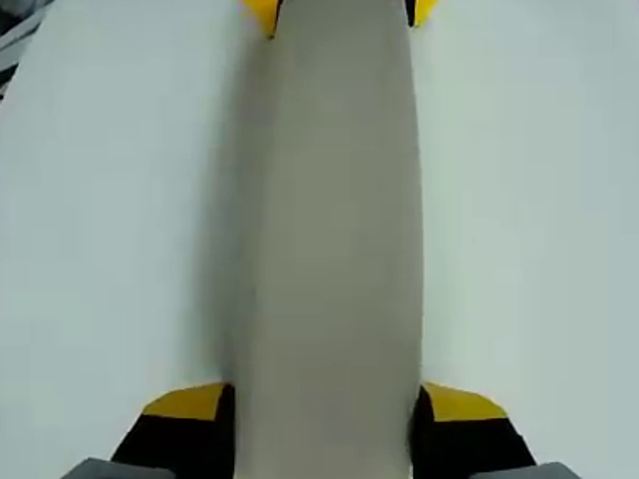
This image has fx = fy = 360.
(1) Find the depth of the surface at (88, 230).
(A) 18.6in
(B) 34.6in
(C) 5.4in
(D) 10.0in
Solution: C
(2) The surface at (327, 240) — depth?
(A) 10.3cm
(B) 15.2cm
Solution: A
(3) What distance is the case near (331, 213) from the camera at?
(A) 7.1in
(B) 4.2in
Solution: B
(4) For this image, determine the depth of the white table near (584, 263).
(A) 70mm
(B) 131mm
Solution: B
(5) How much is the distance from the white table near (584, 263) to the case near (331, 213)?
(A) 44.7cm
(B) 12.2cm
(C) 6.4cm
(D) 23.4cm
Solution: B
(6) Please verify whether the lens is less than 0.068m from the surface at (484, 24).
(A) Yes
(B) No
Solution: B
